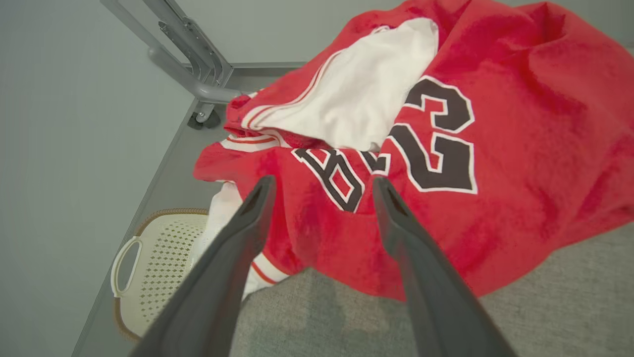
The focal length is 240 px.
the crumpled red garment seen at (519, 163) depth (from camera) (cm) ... 13.5
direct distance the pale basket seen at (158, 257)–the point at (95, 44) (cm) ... 45.9
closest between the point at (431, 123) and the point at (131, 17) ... point at (431, 123)
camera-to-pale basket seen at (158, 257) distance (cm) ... 52.1
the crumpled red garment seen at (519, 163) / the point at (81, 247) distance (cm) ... 73.6
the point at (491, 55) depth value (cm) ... 17.7
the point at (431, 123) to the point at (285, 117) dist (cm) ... 9.8
